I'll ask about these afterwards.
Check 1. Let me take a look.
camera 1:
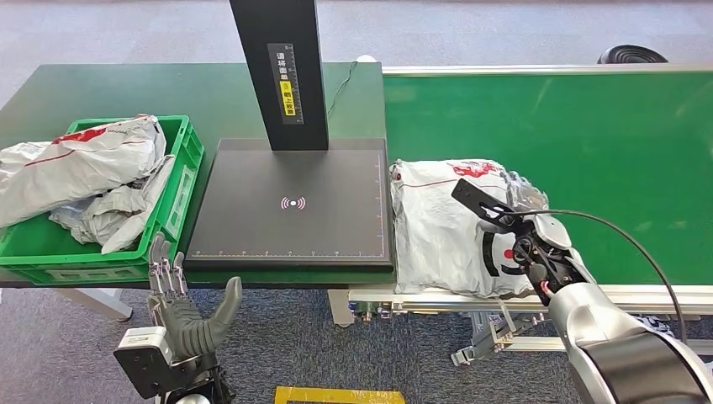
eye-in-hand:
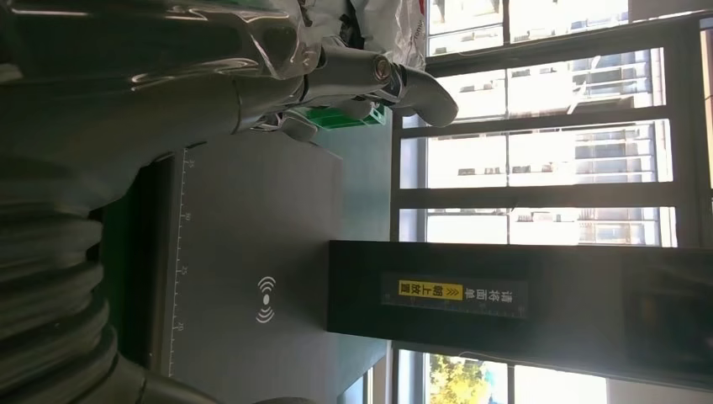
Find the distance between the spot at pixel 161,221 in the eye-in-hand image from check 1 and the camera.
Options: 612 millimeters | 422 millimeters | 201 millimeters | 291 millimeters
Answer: 291 millimeters
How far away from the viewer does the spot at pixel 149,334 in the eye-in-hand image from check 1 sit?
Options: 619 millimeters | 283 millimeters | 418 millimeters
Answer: 283 millimeters
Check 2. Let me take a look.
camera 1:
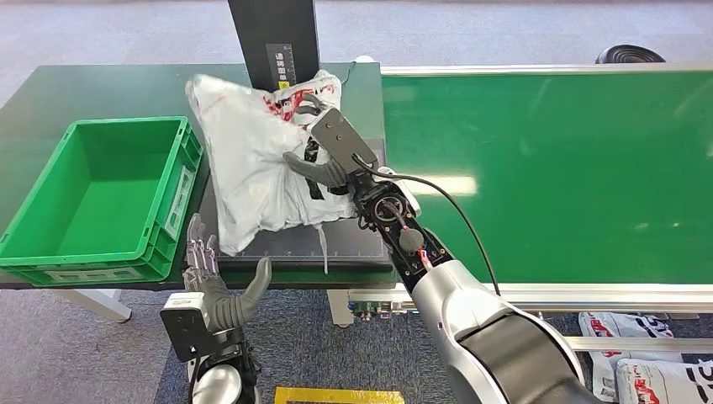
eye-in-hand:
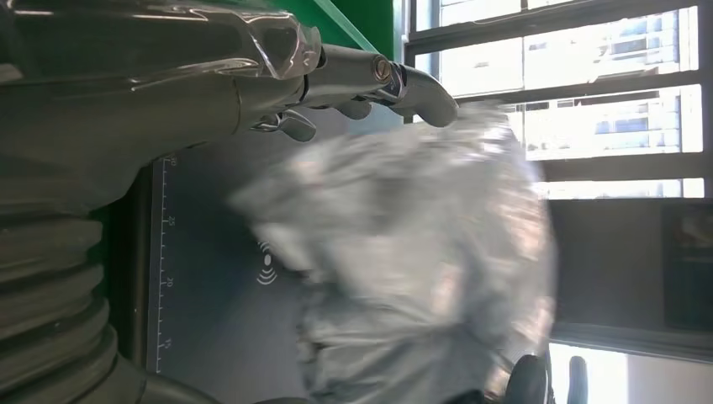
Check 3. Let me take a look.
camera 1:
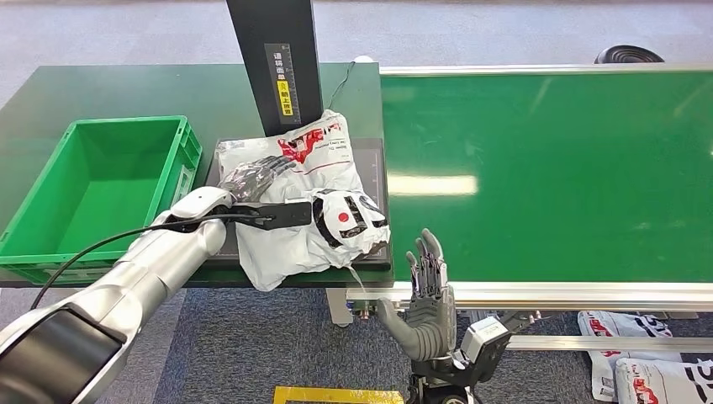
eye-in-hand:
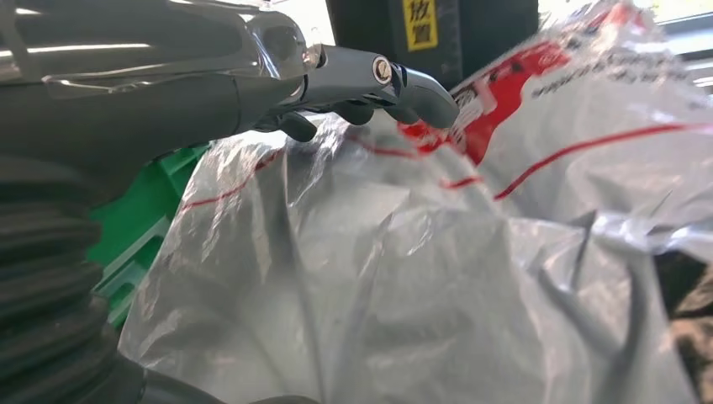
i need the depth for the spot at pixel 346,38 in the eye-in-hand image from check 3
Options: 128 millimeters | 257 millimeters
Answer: 257 millimeters
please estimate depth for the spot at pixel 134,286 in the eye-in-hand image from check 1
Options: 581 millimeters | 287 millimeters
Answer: 287 millimeters
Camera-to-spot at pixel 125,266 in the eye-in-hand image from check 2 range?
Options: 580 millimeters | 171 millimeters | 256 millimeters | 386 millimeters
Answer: 256 millimeters
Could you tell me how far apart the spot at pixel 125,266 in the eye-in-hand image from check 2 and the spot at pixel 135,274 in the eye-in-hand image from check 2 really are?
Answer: 10 millimeters
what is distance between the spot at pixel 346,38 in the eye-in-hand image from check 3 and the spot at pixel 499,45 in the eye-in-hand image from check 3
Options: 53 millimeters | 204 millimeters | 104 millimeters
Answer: 104 millimeters
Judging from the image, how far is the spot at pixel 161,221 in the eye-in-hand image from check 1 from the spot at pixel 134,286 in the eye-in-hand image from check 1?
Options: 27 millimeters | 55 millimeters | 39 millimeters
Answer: 55 millimeters
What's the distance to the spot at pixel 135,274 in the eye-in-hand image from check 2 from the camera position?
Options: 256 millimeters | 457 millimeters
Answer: 256 millimeters
